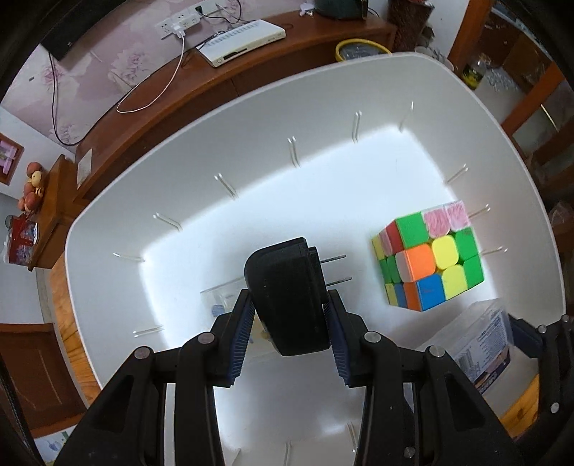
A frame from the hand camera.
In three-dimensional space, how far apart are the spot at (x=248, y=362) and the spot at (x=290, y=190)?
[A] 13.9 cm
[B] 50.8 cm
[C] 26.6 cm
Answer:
A
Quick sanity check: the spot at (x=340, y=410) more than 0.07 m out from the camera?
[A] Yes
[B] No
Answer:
A
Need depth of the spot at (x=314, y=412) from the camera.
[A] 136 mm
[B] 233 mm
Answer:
A
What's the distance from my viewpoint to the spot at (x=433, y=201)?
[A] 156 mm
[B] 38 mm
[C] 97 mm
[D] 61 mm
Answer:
A
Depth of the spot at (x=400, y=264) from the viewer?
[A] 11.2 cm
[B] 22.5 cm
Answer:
A
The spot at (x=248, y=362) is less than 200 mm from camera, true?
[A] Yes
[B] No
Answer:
A
